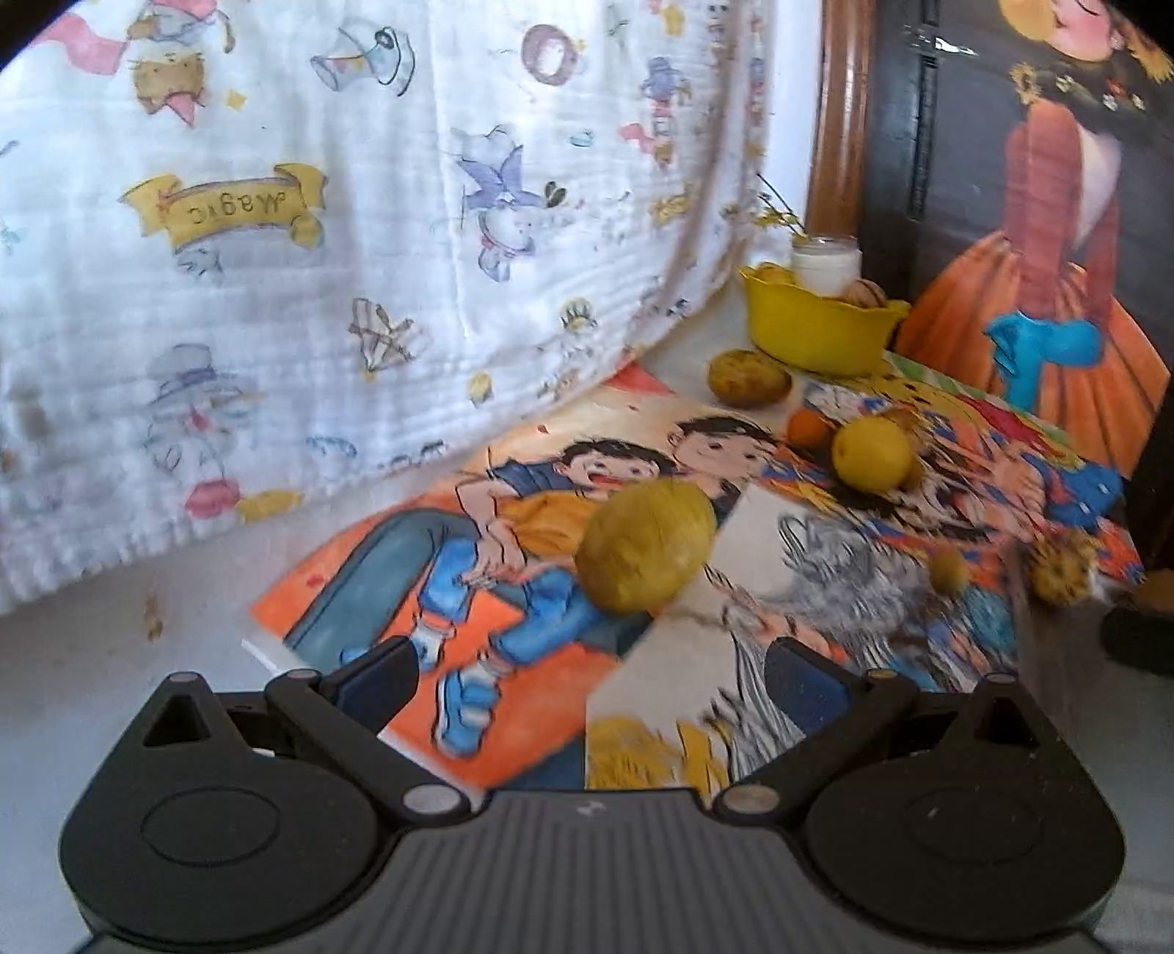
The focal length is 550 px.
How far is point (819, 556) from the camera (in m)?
0.286
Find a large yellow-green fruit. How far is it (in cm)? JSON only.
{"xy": [650, 538], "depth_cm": 22.3}
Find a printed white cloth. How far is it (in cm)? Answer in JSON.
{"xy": [303, 249], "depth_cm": 15.1}
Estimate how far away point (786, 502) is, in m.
0.324
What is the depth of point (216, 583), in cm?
19.1
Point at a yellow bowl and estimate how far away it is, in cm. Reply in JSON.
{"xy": [825, 336], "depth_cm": 52.5}
